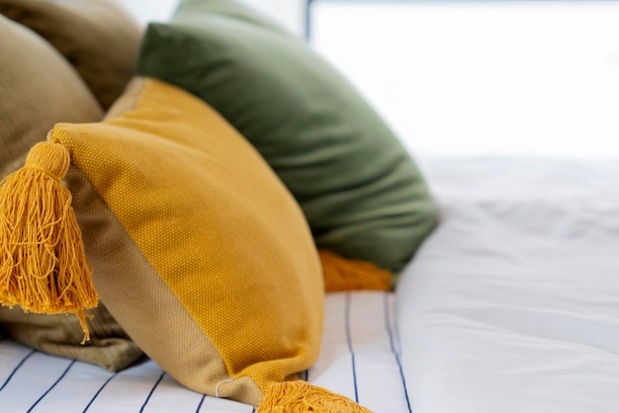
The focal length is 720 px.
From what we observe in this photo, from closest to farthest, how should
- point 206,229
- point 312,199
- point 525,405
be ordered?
point 525,405, point 206,229, point 312,199

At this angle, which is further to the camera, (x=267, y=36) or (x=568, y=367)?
(x=267, y=36)

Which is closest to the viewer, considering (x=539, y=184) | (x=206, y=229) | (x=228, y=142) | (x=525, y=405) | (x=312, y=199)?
(x=525, y=405)

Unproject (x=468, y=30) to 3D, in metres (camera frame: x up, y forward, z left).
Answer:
(0.80, 3.28, -0.72)

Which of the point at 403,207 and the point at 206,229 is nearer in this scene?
the point at 206,229

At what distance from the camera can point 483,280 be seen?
3.13 feet

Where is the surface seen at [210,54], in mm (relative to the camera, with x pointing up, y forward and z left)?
(227, 1085, 149)

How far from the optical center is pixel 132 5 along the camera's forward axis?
1978 mm

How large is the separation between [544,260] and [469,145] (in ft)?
7.93

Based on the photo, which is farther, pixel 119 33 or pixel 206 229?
pixel 119 33

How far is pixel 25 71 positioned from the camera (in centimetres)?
85

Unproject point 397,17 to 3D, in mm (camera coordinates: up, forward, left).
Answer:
(855, 3268, -395)

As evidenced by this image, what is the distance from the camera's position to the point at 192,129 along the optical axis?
2.92 feet

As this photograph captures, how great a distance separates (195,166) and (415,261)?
46 centimetres

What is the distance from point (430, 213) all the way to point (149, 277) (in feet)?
2.20

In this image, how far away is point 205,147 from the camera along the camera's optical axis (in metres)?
0.87

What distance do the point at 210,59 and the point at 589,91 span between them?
273cm

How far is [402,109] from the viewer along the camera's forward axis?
3.41 m

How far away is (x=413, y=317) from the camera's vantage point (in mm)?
864

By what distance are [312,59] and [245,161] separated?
39 centimetres

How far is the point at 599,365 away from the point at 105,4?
104 cm

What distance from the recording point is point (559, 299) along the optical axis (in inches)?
34.5

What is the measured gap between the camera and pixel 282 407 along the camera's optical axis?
62 centimetres
